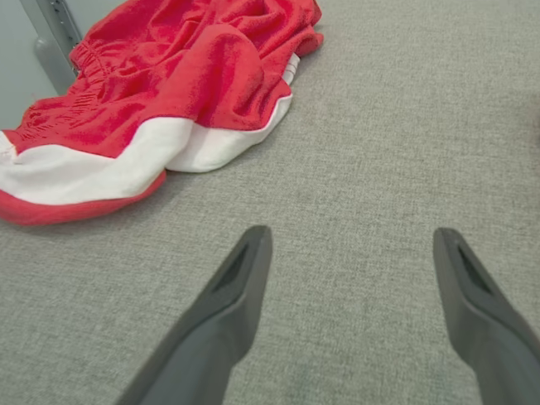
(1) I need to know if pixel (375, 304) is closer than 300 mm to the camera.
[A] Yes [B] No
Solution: [A] Yes
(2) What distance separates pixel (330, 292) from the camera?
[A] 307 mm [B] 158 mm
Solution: [B] 158 mm
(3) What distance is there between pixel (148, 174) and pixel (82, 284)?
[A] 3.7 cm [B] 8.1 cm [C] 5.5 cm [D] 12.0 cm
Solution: [C] 5.5 cm
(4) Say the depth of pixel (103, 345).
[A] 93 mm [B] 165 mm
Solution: [B] 165 mm
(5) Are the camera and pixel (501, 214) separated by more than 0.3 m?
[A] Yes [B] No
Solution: [B] No
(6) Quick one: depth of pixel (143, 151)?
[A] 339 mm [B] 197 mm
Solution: [B] 197 mm
